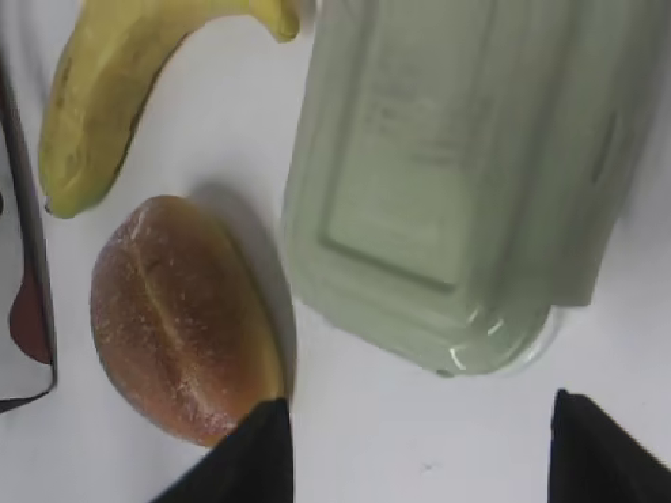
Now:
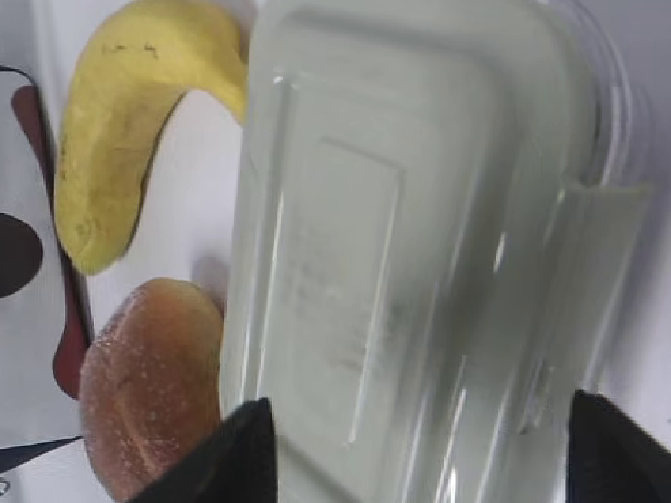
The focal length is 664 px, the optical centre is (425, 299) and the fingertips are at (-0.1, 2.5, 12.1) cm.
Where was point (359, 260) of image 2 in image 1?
[452, 68]
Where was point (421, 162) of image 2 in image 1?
out of view
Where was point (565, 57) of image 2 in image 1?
out of view
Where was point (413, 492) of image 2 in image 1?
[500, 254]
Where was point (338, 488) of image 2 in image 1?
[420, 277]
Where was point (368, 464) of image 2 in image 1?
[455, 246]
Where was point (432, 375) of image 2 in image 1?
[521, 150]
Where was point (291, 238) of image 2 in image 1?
[378, 66]
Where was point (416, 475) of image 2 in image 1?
[503, 238]
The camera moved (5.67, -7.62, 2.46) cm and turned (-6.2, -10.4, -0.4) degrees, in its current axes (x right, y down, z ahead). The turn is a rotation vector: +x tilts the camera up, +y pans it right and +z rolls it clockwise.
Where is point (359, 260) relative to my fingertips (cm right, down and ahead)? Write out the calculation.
Match in image 1: (452, 68)
Lens distortion: small
Corrected for the turn = (452, 68) rotated by (6.2, 10.4, 0.4) degrees = (581, -23)
Shift in y = -23 - 260 = -283 px
Pixels from centre = -23 - 299 = -322 px
Depth = (focal length * move down - pixels from centre * move ahead) / shift = (664 * (-7.62) - (-322) * 2.46) / (-283) = (-5059.68 - (-792.12)) / (-283) = -4267.56 / (-283) = 15.1 cm
Right of the camera = (x - centre x) * depth / focal length = (359 - 425) * 15.1 / 664 = -1.5 cm
Down from the camera = (y - centre y) * depth / focal length = (260 - 299) * 15.1 / 664 = -0.9 cm
Offset = (right, down, depth) - fingertips = (-1.5, -0.9, 15.1) - (-0.1, 2.5, 12.1) = (-1.4, -3.4, 3.0) cm
Is that point where the fingertips would close? no
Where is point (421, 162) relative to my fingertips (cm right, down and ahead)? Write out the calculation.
Match in image 1: out of view, so can't triangulate
Depth ~ 13.5 cm
Right of the camera = (x - centre x) * depth / focal length = (421 - 425) * 13.5 / 664 = -0.1 cm
Down from the camera = (y - centre y) * depth / focal length = (162 - 299) * 13.5 / 664 = -2.8 cm
Offset = (right, down, depth) - fingertips = (-0.1, -2.8, 13.5) - (-0.1, 2.5, 12.1) = (0.0, -5.3, 1.4) cm
Is that point where the fingertips would close? no
